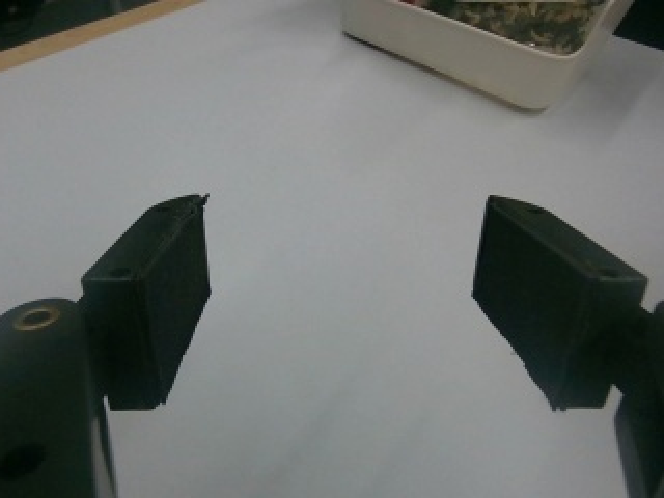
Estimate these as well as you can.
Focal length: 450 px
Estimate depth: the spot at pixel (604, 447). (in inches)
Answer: 7.8 inches
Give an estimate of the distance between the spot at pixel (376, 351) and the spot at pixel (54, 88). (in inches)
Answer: 12.6 inches
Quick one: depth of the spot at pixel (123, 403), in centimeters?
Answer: 7.9 centimeters
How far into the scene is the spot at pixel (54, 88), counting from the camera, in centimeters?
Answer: 34.1 centimeters
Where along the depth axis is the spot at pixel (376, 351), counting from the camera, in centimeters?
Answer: 21.8 centimeters
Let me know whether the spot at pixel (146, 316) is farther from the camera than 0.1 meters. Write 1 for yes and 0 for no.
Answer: 0
